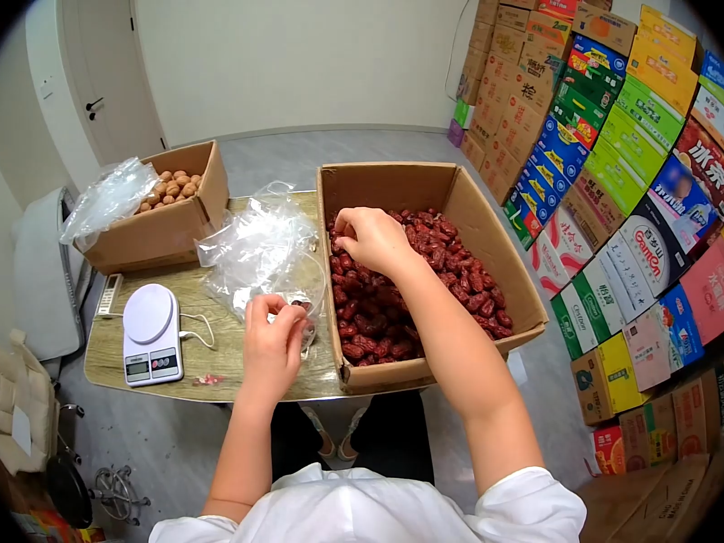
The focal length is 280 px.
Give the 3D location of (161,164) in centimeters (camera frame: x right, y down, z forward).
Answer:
(-52.4, -28.2, 54.8)

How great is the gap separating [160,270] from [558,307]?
6.104 ft

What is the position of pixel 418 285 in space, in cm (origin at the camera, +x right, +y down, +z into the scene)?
(6.5, 1.6, 31.5)

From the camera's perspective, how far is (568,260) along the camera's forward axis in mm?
1271

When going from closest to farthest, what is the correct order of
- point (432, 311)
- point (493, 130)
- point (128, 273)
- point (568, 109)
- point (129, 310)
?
1. point (432, 311)
2. point (129, 310)
3. point (128, 273)
4. point (568, 109)
5. point (493, 130)

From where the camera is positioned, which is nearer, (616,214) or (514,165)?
(616,214)

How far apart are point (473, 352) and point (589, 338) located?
132.5 cm

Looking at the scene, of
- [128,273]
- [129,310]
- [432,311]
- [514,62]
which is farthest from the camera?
[514,62]

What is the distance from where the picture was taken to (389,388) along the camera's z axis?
464 mm

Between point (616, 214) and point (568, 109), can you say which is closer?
point (616, 214)

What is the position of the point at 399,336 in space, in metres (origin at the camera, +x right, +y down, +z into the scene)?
(0.063, 0.109, 0.455)

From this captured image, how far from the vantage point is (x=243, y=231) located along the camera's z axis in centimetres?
55.6

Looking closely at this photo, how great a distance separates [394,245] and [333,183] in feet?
1.034

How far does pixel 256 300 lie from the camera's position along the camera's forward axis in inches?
12.36

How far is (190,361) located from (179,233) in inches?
11.86

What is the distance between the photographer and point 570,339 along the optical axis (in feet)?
3.929

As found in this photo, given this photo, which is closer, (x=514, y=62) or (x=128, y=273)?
(x=128, y=273)

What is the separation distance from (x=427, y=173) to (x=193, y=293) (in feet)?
1.981

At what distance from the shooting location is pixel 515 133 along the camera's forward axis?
157.7 centimetres

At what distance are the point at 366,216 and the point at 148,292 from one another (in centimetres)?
49.6

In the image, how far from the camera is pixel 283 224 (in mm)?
605

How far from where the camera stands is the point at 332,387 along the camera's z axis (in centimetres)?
45.7

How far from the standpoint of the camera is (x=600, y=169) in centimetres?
95.7
